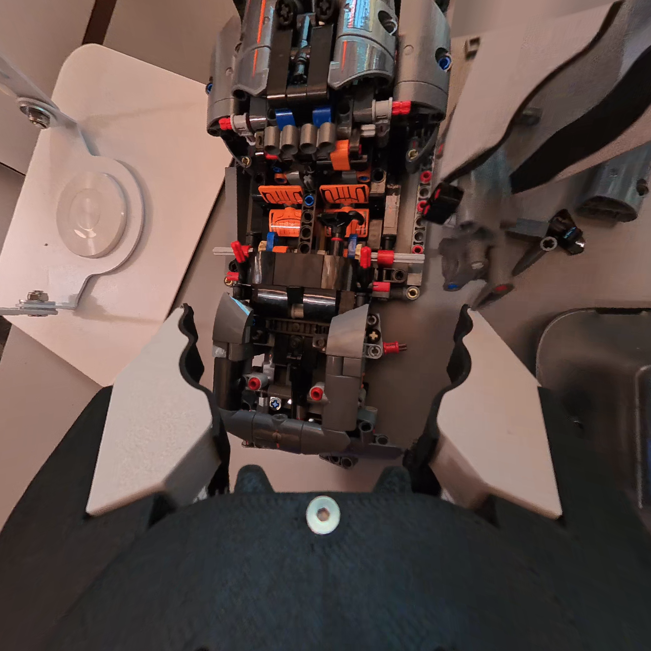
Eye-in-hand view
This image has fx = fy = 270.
Of the half-built lego car @ 317,246 and the round lens @ 95,218, nearest the camera position is the half-built lego car.
Of the spot at 403,247 and the sub-assembly @ 465,246, nearest the camera position is the sub-assembly @ 465,246.
Of the spot at 477,325 and the spot at 597,465, nearest the camera position is the spot at 597,465.
Of the spot at 292,546 and the spot at 240,100, nearest the camera position is the spot at 292,546.
From the lens, the spot at 250,600 is about 4 cm away.
The half-built lego car @ 317,246 and the sub-assembly @ 465,246 sit about 7 cm from each other.
